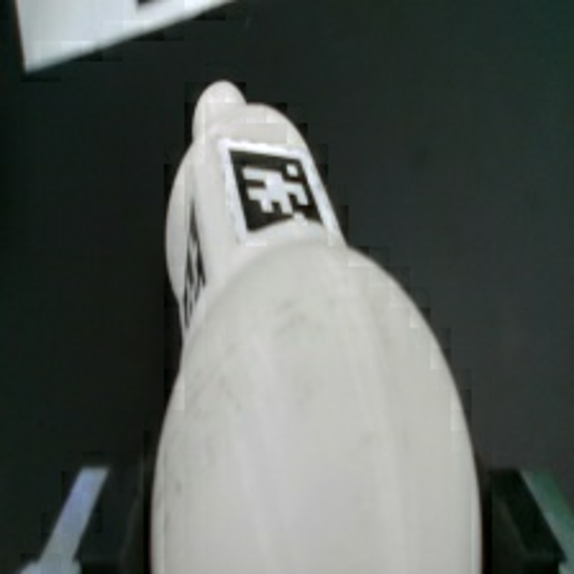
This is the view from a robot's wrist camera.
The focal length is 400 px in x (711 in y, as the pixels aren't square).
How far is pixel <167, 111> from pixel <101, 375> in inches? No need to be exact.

3 inches.

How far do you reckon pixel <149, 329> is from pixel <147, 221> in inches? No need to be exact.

1 inch.

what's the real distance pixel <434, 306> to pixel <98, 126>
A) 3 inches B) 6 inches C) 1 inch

B

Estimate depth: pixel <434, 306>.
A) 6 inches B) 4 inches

A

